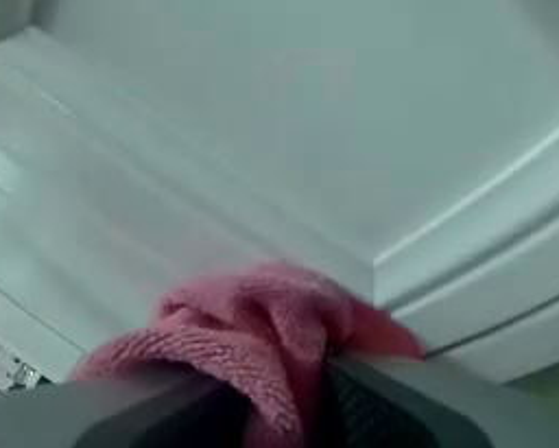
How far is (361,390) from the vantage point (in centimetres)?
8.2

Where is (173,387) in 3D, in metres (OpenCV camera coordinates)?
(-0.027, 0.043, 0.080)

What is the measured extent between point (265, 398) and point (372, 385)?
3.1cm

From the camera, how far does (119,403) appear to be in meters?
0.068

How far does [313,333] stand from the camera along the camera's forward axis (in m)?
0.103

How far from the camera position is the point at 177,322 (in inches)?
3.80

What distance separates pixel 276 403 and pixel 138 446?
0.044 metres

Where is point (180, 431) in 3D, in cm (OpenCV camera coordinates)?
(-2.3, 4.9, 7.1)

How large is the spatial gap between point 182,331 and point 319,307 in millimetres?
43

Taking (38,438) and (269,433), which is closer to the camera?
(38,438)

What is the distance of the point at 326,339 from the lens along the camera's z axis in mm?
106

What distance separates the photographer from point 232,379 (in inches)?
3.54

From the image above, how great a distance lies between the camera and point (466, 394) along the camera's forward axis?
6.8cm

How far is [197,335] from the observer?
9.3 cm

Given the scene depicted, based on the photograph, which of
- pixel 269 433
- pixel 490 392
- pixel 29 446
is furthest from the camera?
pixel 269 433

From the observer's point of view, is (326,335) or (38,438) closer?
(38,438)

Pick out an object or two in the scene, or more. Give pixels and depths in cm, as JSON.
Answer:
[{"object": "cloth", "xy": [254, 339], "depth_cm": 9.8}]

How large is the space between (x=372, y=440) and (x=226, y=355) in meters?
0.045
